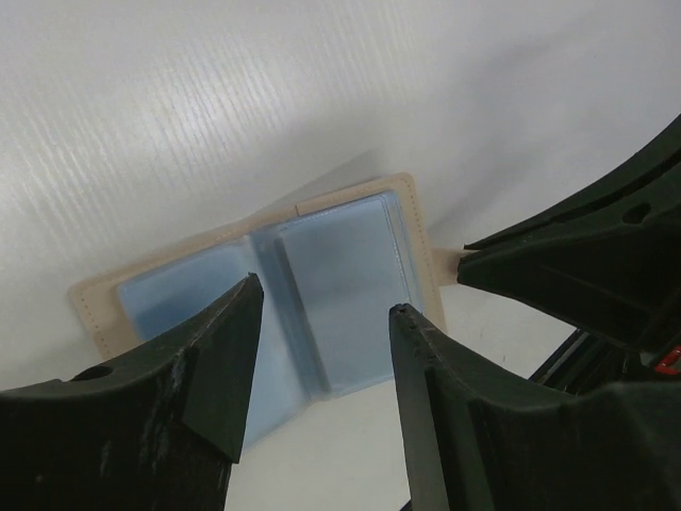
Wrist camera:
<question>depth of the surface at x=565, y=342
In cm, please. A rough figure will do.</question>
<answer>The depth is 36 centimetres.</answer>
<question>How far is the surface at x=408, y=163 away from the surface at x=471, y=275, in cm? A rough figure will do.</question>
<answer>That's roughly 8 centimetres.</answer>
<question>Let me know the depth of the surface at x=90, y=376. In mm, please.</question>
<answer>Somewhere near 82 millimetres.</answer>
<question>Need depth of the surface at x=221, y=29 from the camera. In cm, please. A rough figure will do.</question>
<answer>Its depth is about 18 centimetres.</answer>
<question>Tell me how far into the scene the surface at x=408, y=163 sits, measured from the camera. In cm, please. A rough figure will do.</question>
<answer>Depth: 24 centimetres.</answer>
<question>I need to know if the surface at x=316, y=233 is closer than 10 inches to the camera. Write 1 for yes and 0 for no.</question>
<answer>1</answer>
